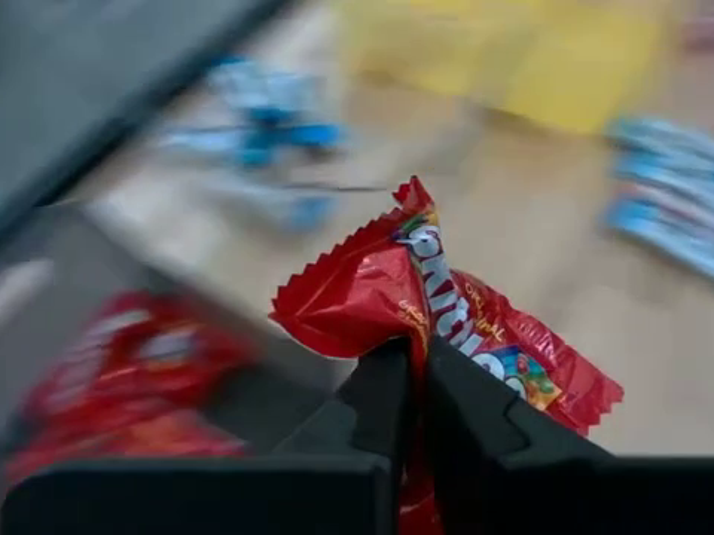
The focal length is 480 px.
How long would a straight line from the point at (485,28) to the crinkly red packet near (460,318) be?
16.4 in
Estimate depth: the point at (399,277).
3.8 in
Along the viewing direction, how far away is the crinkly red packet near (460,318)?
4.5 in
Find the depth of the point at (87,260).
13.4 in
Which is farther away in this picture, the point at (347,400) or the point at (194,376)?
the point at (194,376)
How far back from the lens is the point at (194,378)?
10.5 in
